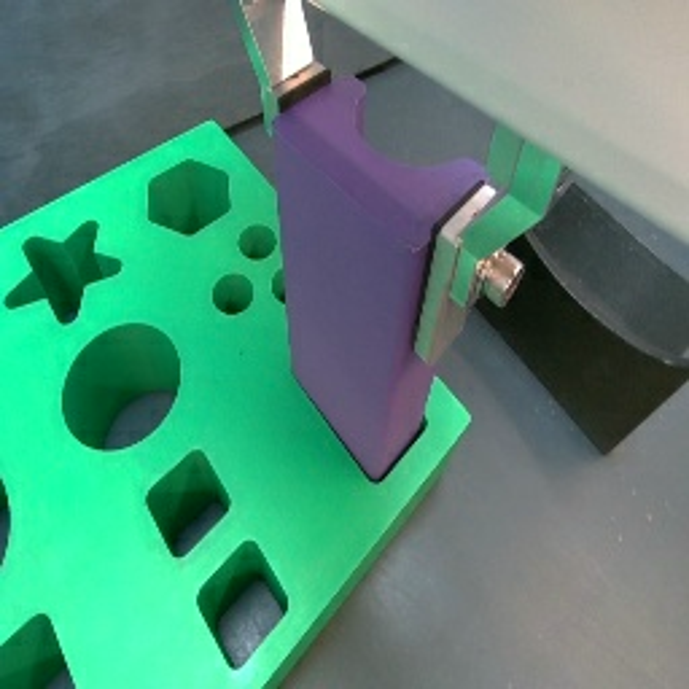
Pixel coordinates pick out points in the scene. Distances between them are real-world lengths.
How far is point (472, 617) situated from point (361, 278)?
16.1 cm

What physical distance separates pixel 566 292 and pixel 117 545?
248mm

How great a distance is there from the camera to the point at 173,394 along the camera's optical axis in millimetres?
252

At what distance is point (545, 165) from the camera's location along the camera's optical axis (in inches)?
3.49

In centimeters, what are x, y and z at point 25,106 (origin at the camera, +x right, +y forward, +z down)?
(-21.4, 28.7, -12.4)

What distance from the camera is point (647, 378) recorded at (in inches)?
8.74

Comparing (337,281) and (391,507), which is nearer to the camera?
(337,281)

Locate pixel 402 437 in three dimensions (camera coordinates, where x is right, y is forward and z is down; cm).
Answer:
(2.8, 18.1, 2.9)

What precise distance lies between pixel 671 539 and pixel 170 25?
43.0 centimetres

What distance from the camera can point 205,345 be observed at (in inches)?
8.42

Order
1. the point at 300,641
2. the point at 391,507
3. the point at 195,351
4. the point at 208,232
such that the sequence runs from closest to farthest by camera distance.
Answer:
the point at 300,641
the point at 391,507
the point at 195,351
the point at 208,232

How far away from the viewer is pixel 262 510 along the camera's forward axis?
7.09 inches

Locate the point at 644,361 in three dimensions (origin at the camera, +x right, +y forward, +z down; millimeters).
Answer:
(163, 220, 6)

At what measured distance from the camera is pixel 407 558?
0.225 meters

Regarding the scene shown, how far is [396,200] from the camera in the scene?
4.44 inches

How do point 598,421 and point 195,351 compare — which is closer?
point 195,351

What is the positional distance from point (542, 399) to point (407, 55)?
23.9cm

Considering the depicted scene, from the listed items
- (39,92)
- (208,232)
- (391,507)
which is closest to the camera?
(391,507)

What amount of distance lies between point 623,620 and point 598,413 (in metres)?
0.086

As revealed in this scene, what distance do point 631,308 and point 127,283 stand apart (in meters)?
0.331

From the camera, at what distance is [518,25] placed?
0.214ft

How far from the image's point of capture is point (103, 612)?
0.520 feet

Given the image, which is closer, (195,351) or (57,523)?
(57,523)
